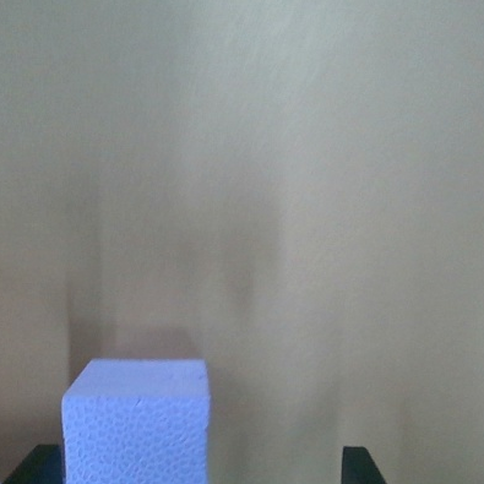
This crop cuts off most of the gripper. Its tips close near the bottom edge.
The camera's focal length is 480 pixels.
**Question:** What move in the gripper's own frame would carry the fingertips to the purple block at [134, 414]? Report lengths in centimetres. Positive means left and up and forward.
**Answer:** [2.6, 1.6, 1.4]

